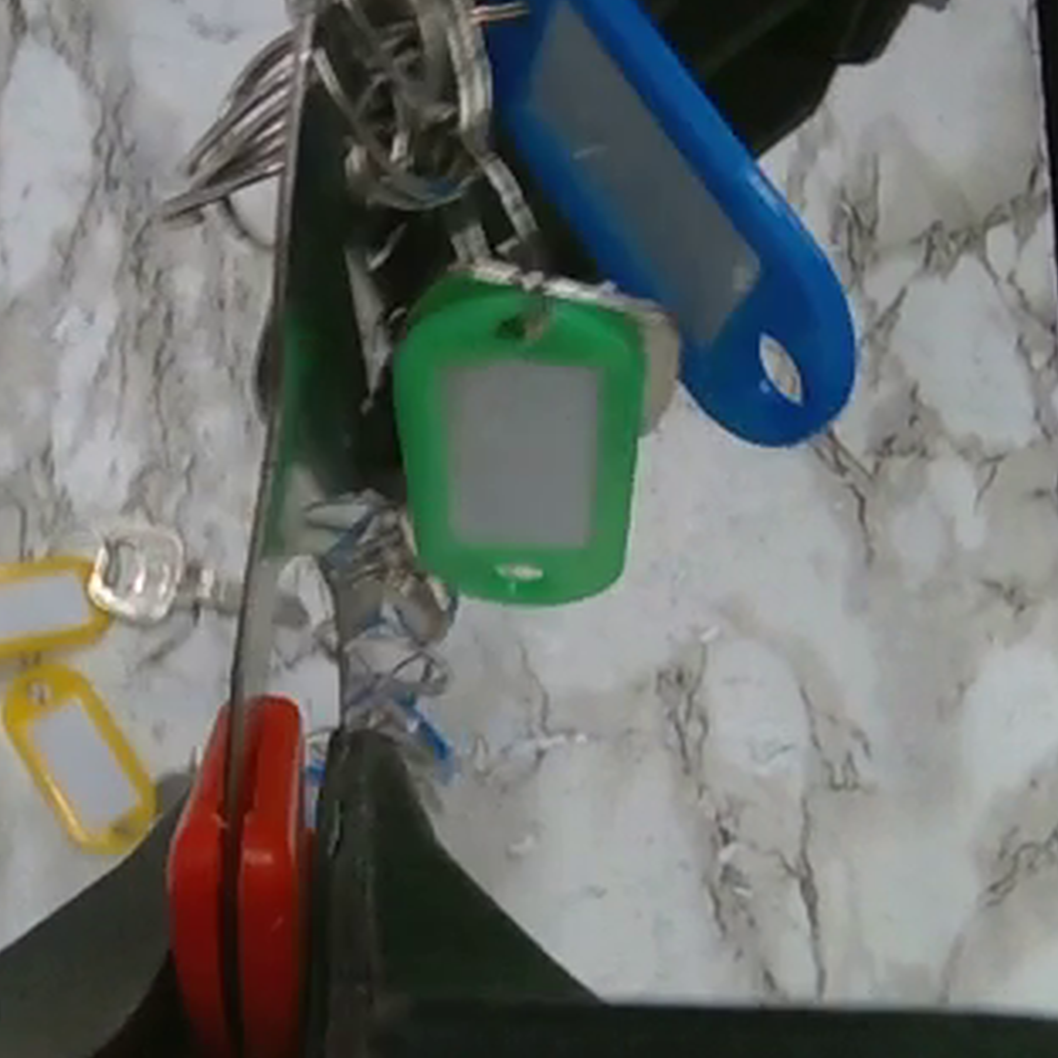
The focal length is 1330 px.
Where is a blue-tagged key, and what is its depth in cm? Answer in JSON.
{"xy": [673, 208], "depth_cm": 10.7}
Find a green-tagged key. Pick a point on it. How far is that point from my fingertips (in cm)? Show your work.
Where the fingertips would meet: at (300, 766), depth ≈ 14.9 cm
Green-tagged key: at (523, 388), depth ≈ 11.2 cm
Forward = object depth - fingertip depth = 11.2 - 14.9 = -3.7 cm
Right of the fingertips ≈ 2.1 cm
Down from the fingertips ≈ -3.6 cm
Straight-line distance = sqrt(forward^2 + right^2 + down^2) = sqrt((-3.7)^2 + 2.1^2 + (-3.6)^2) = 5.6 cm
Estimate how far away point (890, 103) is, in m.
0.392
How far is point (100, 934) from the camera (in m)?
0.089
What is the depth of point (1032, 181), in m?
0.390
